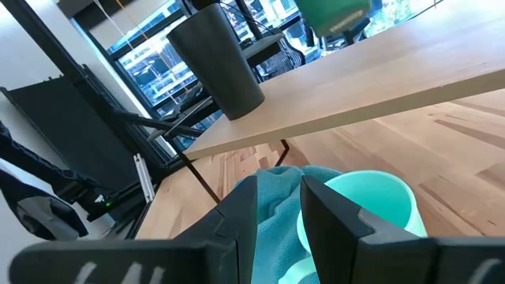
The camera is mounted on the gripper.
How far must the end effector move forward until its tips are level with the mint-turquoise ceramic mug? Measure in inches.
3.7 in
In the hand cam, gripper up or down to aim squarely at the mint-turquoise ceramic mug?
Down
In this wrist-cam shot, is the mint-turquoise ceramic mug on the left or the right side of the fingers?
Right
